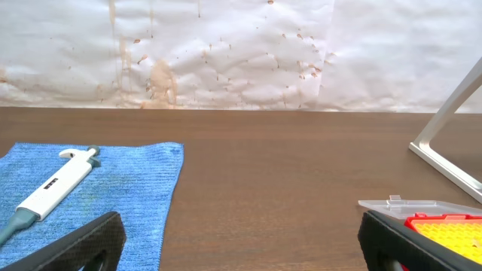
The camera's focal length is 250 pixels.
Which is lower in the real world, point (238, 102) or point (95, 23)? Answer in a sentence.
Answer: Point (238, 102) is lower.
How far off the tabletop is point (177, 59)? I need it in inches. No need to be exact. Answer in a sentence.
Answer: It's 5 in up.
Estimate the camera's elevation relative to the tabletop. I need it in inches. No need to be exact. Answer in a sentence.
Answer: The camera is at 10 in.
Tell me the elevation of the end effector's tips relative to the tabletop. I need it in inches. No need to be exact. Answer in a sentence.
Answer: The drop is 7 in.
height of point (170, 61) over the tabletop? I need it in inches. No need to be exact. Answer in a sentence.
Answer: It's 5 in up.
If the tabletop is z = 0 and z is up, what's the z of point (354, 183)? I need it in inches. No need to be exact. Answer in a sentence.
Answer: It's 0 in up.
